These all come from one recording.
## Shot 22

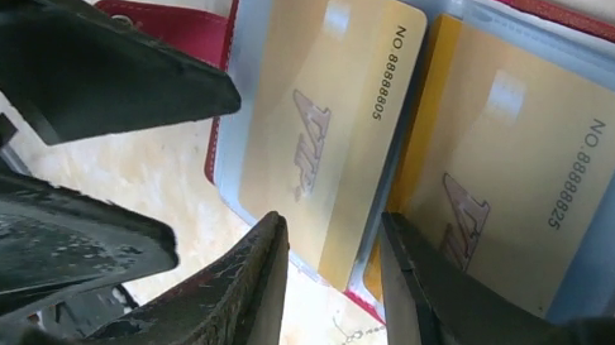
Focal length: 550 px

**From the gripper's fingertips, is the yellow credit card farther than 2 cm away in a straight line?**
yes

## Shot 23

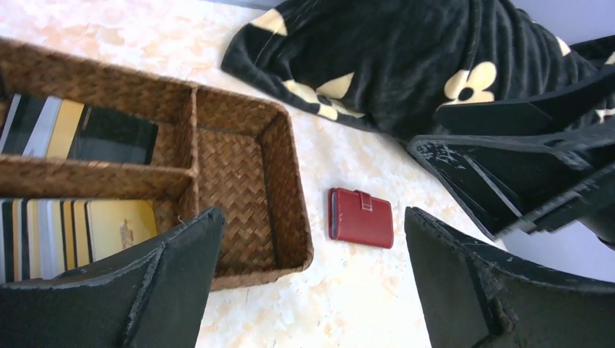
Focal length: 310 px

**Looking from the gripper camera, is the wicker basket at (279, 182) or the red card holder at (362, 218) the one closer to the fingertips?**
the wicker basket

